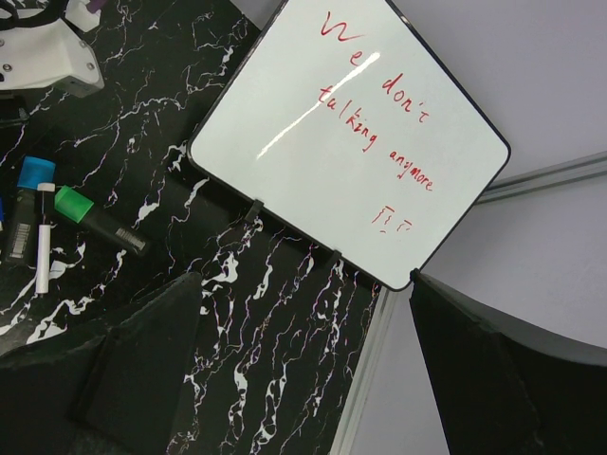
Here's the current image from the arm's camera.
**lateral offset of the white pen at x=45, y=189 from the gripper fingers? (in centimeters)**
Best guess: 25.4 cm left.

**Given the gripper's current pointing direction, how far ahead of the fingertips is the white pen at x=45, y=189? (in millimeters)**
About 183 mm, forward only.

